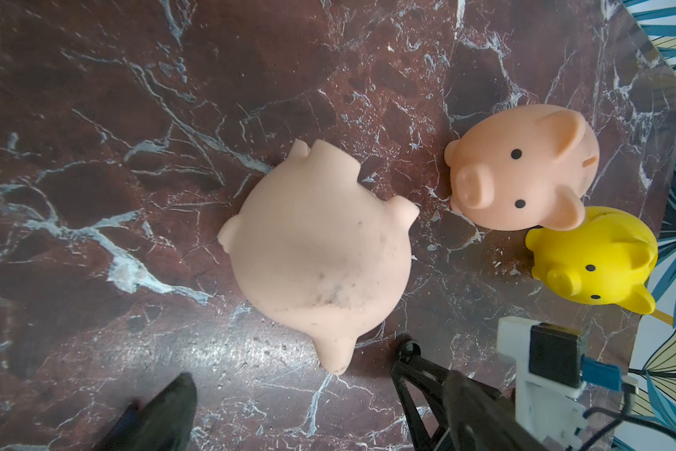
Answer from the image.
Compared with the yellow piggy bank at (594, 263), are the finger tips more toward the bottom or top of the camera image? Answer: Bottom.
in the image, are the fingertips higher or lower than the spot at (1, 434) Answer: Higher.
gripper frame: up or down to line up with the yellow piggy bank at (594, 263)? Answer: down
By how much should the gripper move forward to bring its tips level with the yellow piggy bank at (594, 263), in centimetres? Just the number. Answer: 17.7
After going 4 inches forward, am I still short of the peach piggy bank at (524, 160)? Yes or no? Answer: Yes.
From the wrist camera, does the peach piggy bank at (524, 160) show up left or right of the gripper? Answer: right
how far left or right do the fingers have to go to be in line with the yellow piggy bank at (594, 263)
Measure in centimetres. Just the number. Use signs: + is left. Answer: -29.9
